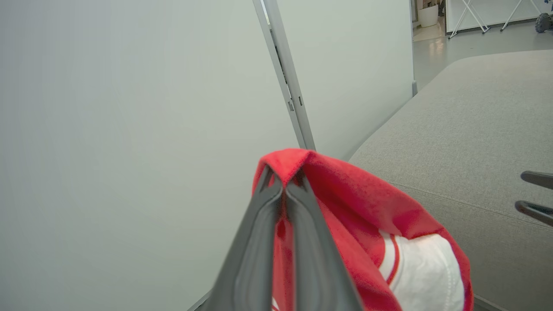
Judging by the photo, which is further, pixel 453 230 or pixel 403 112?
pixel 403 112

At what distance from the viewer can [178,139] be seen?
0.539m

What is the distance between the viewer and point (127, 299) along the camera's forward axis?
52.2 centimetres

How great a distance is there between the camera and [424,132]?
56.1 centimetres

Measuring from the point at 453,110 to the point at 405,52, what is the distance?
0.764 metres

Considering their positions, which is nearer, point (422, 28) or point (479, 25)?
point (479, 25)

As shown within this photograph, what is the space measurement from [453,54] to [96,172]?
11.912 feet

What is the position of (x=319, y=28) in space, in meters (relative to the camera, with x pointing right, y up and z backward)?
(0.158, 0.443, -0.767)

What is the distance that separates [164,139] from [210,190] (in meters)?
0.196

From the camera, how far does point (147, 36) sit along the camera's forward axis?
1.476 feet

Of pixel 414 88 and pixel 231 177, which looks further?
pixel 414 88

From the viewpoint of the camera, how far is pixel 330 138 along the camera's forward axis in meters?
0.915

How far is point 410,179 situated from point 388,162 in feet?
0.230

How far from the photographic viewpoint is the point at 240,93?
62.7cm

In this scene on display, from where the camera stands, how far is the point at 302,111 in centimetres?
79.4

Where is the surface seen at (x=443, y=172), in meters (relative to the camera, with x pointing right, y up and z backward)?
(0.353, -0.051, -0.436)

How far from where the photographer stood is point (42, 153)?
380 millimetres
